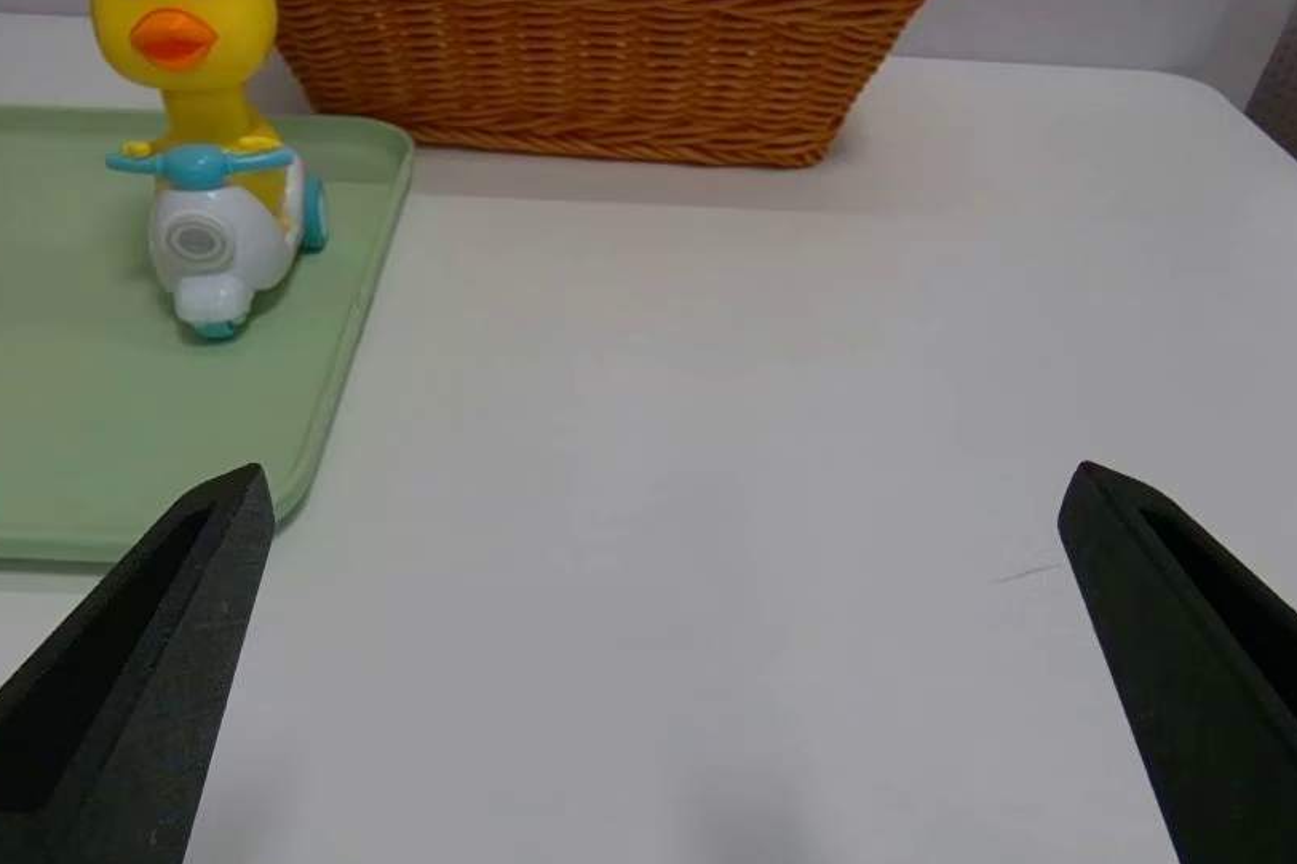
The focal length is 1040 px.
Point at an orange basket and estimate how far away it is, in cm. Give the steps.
Position in the image: (697, 61)
Edges: (289, 63), (879, 63)
Size in pixels = 879 - 289 = 590 px
Real size ≈ 23.9 cm
Distance from the camera = focal length × real size / size in pixels = 1040 × 23.9 / 590 = 42.1 cm
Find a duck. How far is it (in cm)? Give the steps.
Position in the image: (186, 13)
Edges: (104, 58), (267, 54)
Size in pixels = √((267 - 104)² + (58 - 54)²) = 163 px
Real size ≈ 4.5 cm
Distance from the camera = focal length × real size / size in pixels = 1040 × 4.5 / 163 = 28.7 cm
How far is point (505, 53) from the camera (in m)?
0.411
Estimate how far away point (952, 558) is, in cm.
27.3
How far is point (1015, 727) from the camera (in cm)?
23.3
